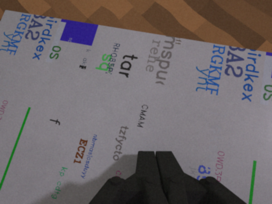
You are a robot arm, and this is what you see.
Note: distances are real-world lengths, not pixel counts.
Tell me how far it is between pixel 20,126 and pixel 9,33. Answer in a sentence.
I get 7.7 centimeters.
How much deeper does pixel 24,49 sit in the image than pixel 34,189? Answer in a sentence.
My estimate is 2.7 centimeters.
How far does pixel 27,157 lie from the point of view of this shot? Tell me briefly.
14.2 centimeters.
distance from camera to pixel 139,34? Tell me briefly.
Depth: 15.7 centimeters.
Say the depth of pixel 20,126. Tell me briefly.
14.8 centimeters.
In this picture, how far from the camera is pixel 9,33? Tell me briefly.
Somewhere near 16.9 centimeters.
